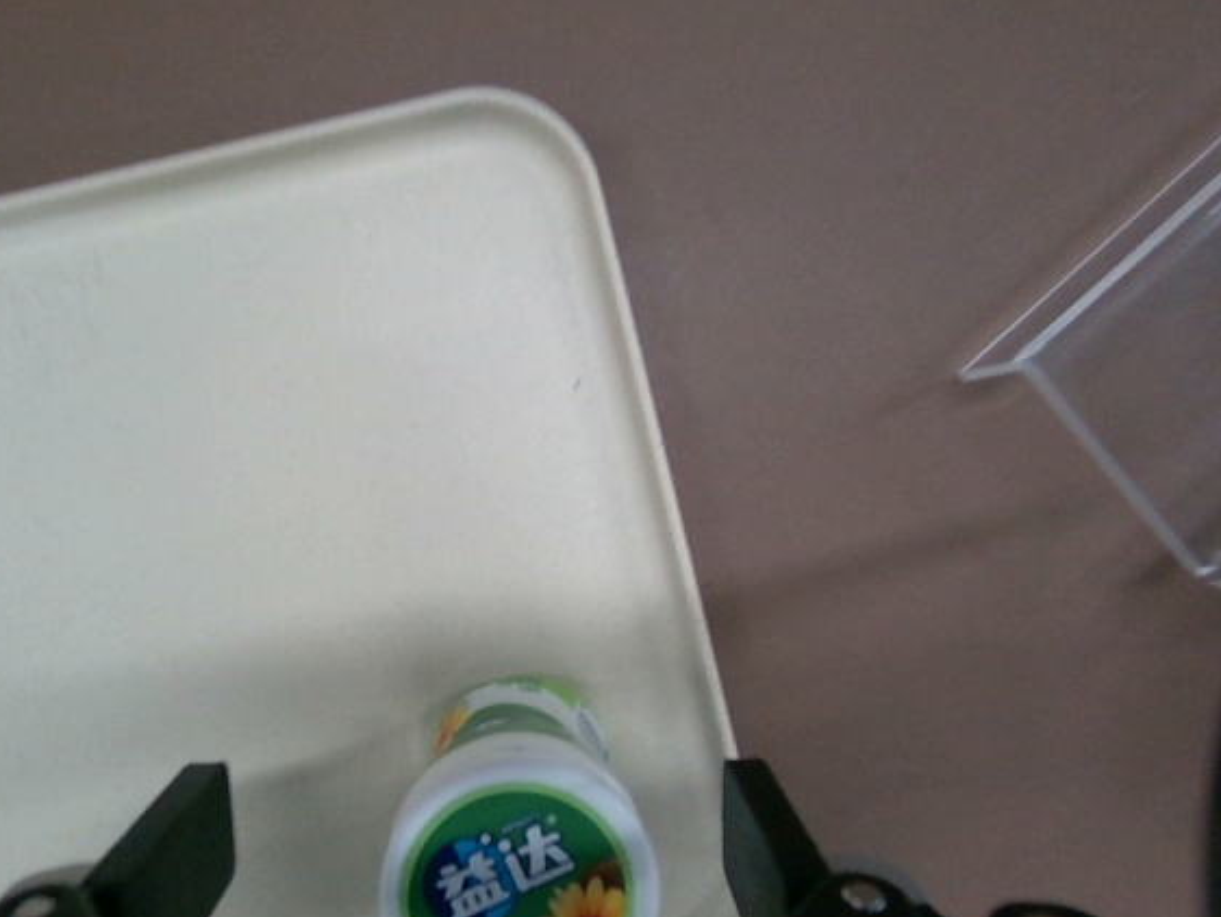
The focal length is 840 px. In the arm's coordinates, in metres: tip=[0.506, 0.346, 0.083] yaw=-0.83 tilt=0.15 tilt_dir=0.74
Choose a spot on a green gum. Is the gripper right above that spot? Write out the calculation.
Green gum: pixel (518, 872)
Spot straight below the gripper: (487, 757)
Offset right in the picture ≈ 0.006 m
Offset up in the picture ≈ -0.022 m
Picture right, in the arm's axes = (cos(yaw), sin(yaw)) = (cos(-0.83), sin(-0.83)) = (0.675, -0.738)
Picture up, in the arm's axes = (-sin(yaw), cos(yaw)) = (0.738, 0.675)
Move = offset right × picture right + offset up × picture up = 0.006 × (0.675, -0.738) + (-0.022) × (0.738, 0.675) = (-0.012, -0.019) m
Goal = tip + move = (0.506, 0.346) + (-0.012, -0.019) = (0.494, 0.327) m
Distance to move = √((-0.012)² + (-0.019)²) = 0.022 m
Lined up (within 0.02 m)? 0.022 ≥ 0.02, so no
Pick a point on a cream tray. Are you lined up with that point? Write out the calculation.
Cream tray: pixel (224, 394)
Spot straight below the gripper: (487, 757)
Offset right in the picture ≈ -0.081 m
Offset up in the picture ≈ 0.082 m
Picture right, in the arm's axes = (cos(yaw), sin(yaw)) = (cos(-0.83), sin(-0.83)) = (0.675, -0.738)
Picture up, in the arm's axes = (-sin(yaw), cos(yaw)) = (0.738, 0.675)
Move = offset right × picture right + offset up × picture up = -0.081 × (0.675, -0.738) + 0.082 × (0.738, 0.675) = (0.006, 0.115) m
Goal = tip + move = (0.506, 0.346) + (0.006, 0.115) = (0.512, 0.461) m
Distance to move = √(0.006² + 0.115²) = 0.115 m
Lined up (within 0.02 m)? 0.115 ≥ 0.02, so no
